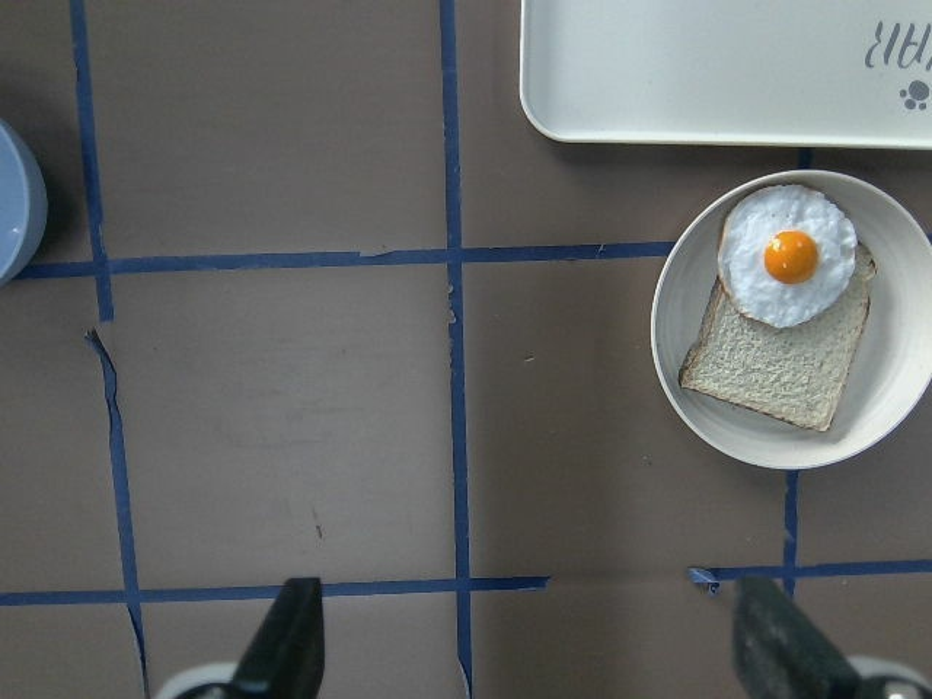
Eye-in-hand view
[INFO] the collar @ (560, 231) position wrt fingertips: collar not found
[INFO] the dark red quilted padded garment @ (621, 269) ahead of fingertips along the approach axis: can't see any dark red quilted padded garment
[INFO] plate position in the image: (673, 291)
